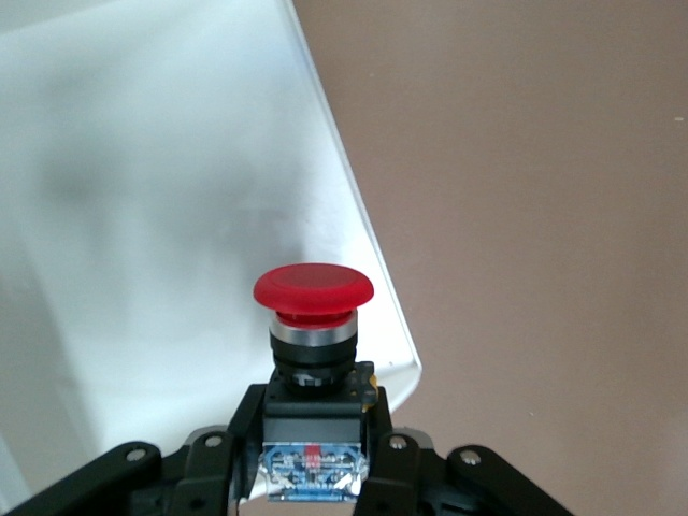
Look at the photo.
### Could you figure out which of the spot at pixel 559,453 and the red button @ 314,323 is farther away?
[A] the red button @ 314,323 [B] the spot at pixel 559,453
[B] the spot at pixel 559,453

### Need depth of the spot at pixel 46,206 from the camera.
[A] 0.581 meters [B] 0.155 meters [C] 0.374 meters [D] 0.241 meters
[D] 0.241 meters

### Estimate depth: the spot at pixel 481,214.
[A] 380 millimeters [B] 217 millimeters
[A] 380 millimeters

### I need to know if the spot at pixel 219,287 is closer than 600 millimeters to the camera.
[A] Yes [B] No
[A] Yes

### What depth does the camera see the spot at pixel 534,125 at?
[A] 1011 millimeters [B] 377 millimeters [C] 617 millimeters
[B] 377 millimeters

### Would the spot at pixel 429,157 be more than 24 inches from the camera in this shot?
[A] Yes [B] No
[B] No

